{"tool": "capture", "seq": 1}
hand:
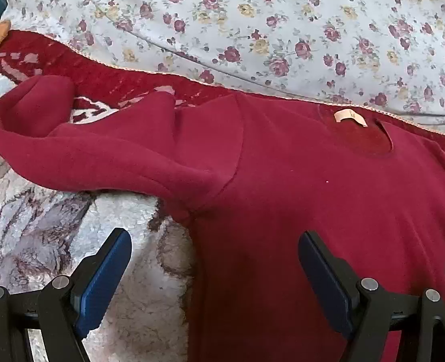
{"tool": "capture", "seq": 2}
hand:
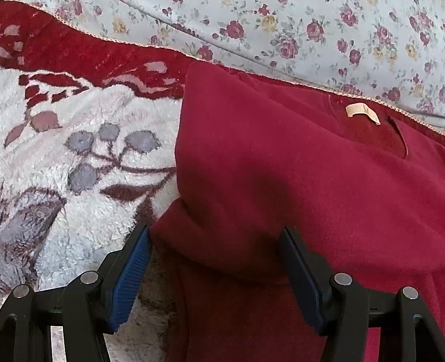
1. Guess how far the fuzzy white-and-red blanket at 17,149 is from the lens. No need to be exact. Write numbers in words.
seventeen centimetres
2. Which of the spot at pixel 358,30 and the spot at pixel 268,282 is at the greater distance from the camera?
the spot at pixel 358,30
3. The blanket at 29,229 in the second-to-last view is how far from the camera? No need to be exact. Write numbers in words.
fourteen centimetres
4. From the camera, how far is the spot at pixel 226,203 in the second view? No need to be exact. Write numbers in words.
twelve centimetres
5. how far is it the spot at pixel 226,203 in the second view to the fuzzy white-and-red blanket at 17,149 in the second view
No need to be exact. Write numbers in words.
twenty centimetres
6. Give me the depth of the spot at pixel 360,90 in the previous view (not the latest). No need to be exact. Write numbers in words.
thirty-four centimetres
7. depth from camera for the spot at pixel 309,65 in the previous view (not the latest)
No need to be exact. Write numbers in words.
thirty-three centimetres
